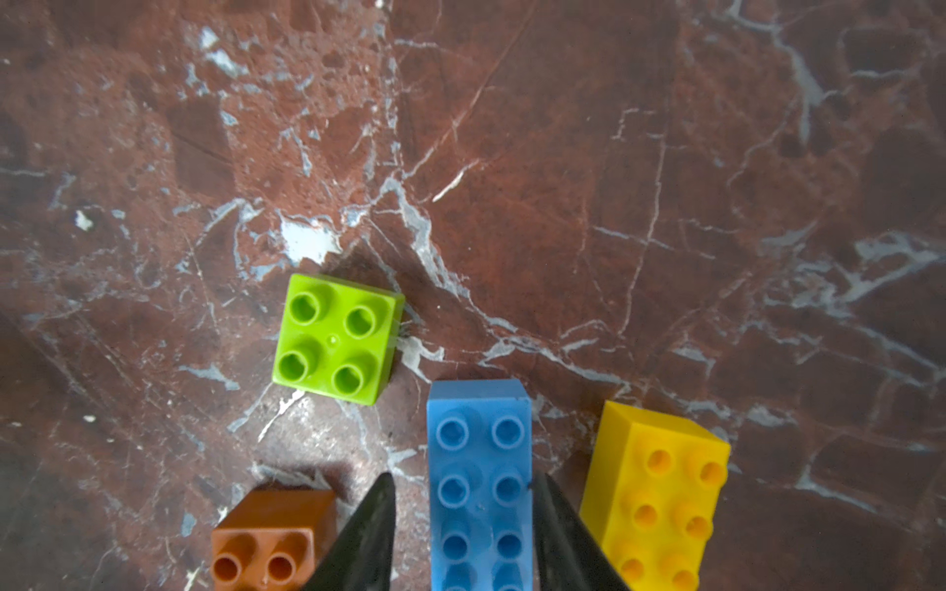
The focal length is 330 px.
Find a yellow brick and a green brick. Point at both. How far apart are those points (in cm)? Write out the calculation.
Yellow brick: at (661, 491), depth: about 10.2 cm
Green brick: at (334, 337), depth: about 9.8 cm
Offset across the image: about 10.9 cm
Depth offset = 10.2 - 9.8 = 0.4 cm
Straight-line distance = sqrt(offset across the image^2 + depth offset^2) = sqrt(10.9^2 + 0.4^2) = 10.9 cm
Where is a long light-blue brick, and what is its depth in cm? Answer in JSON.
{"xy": [479, 435], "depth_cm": 9.7}
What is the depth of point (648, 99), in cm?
11.4
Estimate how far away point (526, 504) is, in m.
0.098
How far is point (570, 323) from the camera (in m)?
0.118
